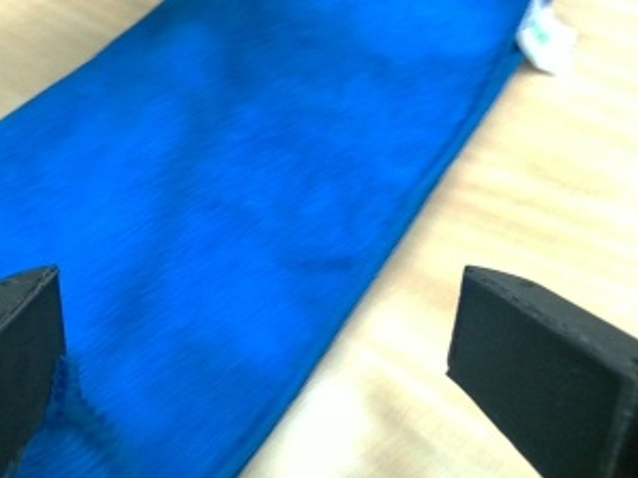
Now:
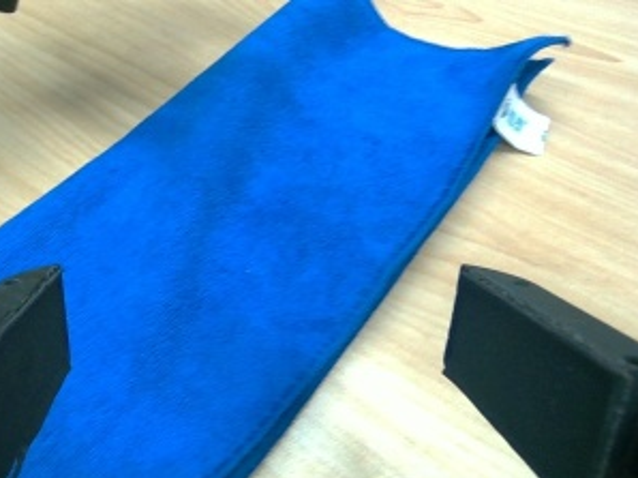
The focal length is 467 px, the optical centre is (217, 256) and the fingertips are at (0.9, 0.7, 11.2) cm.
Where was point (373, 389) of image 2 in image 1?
[396, 330]
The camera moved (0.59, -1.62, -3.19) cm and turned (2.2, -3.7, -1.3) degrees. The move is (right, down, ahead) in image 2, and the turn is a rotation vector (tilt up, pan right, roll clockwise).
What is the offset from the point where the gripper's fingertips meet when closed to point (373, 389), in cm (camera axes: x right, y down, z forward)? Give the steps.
In image 1: (396, 330)
Lens distortion: small
With the camera's turn undone = (396, 330) rotated by (-2.2, 3.7, 1.3) degrees = (431, 355)
Parallax in x = 431 - 373 = 58 px
Pixels from centre = 431 - 217 = 214 px
Depth = (focal length * move right - pixels from centre * move ahead) / parallax = (467 * 0.59 - 214 * (-3.19)) / 58 = (275.53 - (-682.66)) / 58 = 958.19 / 58 = 16.5 cm
Right of the camera = (x - centre x) * depth / focal length = (373 - 217) * 16.5 / 467 = 5.5 cm
Down from the camera = (y - centre y) * depth / focal length = (389 - 256) * 16.5 / 467 = 4.7 cm
From the fingertips = (right, down, depth) - fingertips = (5.5, 4.7, 16.5) - (0.9, 0.7, 11.2) = (4.6, 4.0, 5.3) cm
Between the fingers? no
